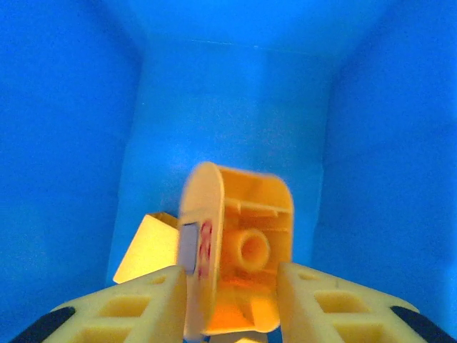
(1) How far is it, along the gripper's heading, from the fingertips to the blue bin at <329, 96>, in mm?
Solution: 109mm.
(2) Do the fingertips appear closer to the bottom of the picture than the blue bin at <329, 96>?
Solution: Yes.
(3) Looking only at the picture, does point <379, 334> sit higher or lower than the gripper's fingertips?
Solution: Lower.
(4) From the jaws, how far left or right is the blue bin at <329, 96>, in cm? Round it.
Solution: Right: 6cm.
